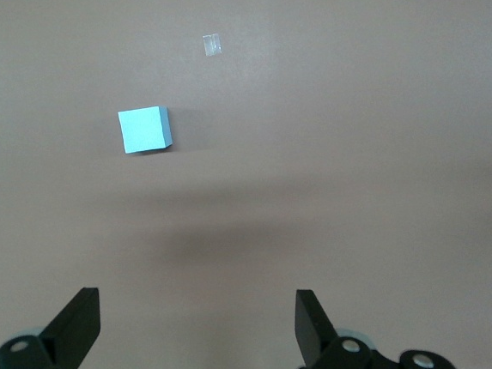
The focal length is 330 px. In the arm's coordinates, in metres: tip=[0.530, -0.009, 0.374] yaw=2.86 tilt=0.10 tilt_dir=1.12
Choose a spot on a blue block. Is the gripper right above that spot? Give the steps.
Blue block: at (145, 125)
Going straight down, the gripper lands at: (217, 163)
Offset right in the image ~ -0.101 m
Offset up in the image ~ 0.066 m
Image right, in the arm's axes = (cos(yaw), sin(yaw)) = (cos(2.86), sin(2.86)) = (-0.961, 0.278)
Image up, in the arm's axes = (-sin(yaw), cos(yaw)) = (-0.278, -0.961)
Move = offset right * image right + offset up * image up = -0.101 * (-0.961, 0.278) + 0.066 * (-0.278, -0.961) = (0.079, -0.092) m
Target = tip + move = (0.530, -0.009) + (0.079, -0.092) = (0.609, -0.101) m
Distance to move = sqrt(0.079**2 + (-0.092)**2) = 0.121 m
Lined up (within 0.02 m)? 0.121 >= 0.02, so no
